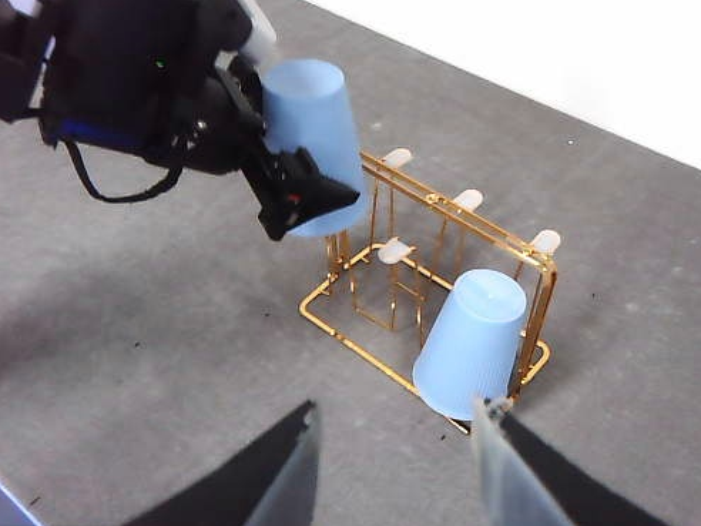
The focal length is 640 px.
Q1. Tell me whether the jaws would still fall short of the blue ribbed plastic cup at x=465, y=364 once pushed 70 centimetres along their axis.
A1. no

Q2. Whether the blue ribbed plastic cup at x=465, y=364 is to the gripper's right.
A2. yes

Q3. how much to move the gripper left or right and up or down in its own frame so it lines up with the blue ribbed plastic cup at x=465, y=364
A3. 4.3 centimetres to the right, 15.3 centimetres down

